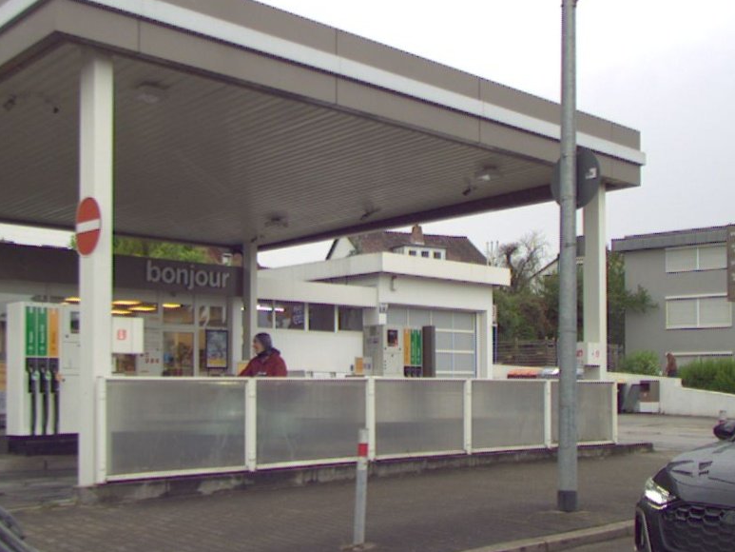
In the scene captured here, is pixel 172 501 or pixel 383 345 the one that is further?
pixel 383 345

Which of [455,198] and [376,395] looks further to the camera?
[455,198]

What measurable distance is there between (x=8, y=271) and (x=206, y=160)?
5944mm

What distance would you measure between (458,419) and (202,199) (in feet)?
25.0

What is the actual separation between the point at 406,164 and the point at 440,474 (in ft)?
19.4

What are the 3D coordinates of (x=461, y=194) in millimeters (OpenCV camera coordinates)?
(1768, -1473, 18441)

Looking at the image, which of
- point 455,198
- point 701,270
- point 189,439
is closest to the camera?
point 189,439

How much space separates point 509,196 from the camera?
18.1 metres

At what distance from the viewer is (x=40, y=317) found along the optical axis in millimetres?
12327

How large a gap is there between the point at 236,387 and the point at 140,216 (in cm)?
1009

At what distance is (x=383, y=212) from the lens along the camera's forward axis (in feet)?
65.7

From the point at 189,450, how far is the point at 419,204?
1036 centimetres

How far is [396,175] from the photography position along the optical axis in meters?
16.8

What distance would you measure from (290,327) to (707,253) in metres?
38.4

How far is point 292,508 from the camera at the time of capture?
28.8 ft

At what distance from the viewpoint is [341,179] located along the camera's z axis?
16829 mm

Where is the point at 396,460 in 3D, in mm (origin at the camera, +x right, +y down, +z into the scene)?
(351, 2221, 11794)

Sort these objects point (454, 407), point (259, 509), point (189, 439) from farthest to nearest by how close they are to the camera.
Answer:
point (454, 407), point (189, 439), point (259, 509)

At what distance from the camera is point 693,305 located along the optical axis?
5634 cm

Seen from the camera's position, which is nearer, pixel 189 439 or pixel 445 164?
pixel 189 439

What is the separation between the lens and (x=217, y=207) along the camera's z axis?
740 inches

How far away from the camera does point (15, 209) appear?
18506 mm

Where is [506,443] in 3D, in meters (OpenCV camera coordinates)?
(1.97, 2.29, 13.53)
